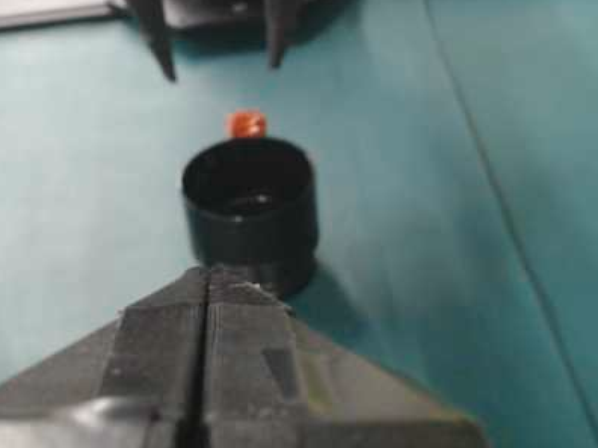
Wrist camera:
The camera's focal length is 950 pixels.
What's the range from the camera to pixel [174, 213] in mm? 589
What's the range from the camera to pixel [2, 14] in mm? 843
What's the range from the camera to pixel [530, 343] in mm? 480
